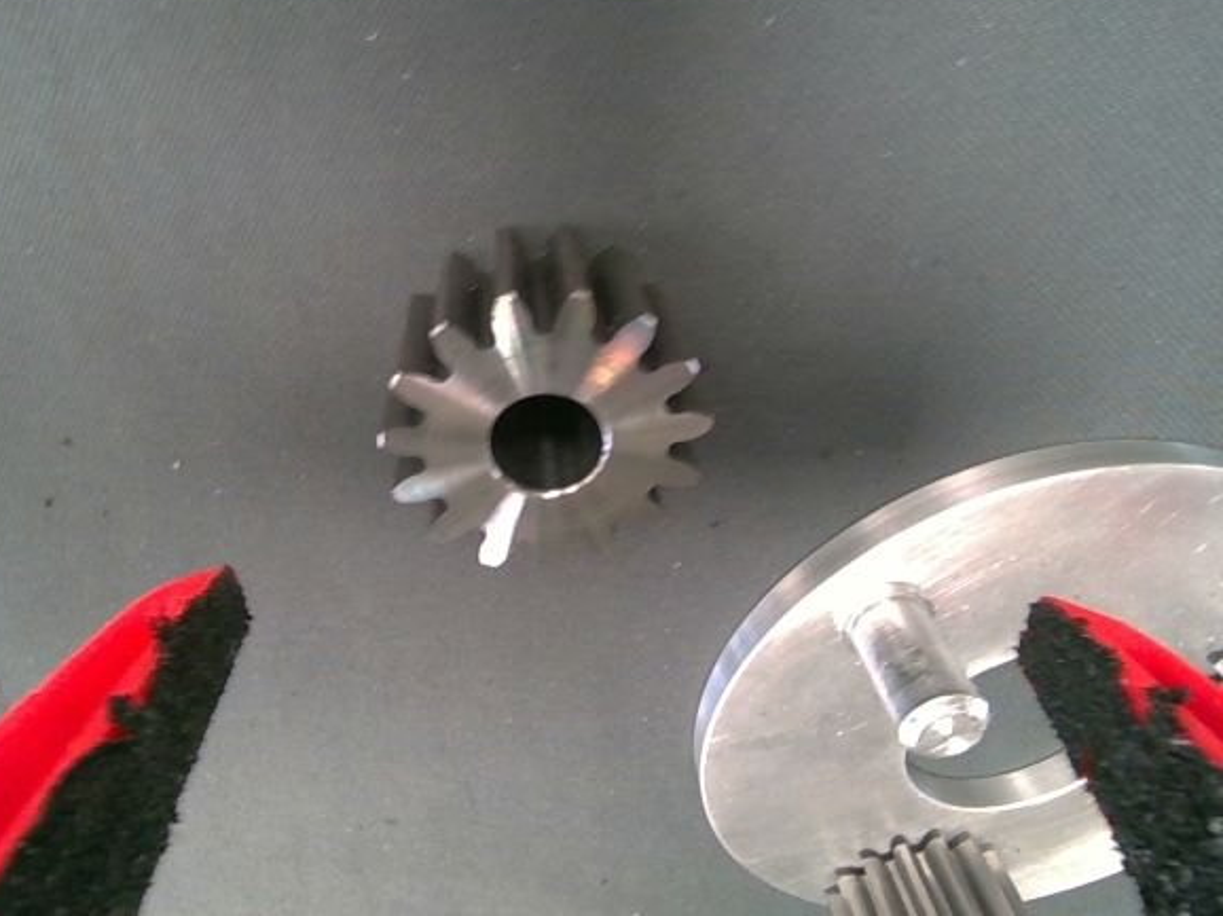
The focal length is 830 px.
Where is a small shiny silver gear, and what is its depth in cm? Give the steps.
Position in the image: (538, 424)
Edge pixels: (449, 261), (604, 531)
Size in pixels = √((604 - 449)² + (531 - 261)²) = 311 px
Physical size ≈ 4.2 cm
Depth = focal length × physical size / size in pixels = 830 × 4.2 / 311 = 11.2 cm
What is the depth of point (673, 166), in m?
0.11
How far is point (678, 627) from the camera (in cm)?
15.5
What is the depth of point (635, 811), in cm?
18.4
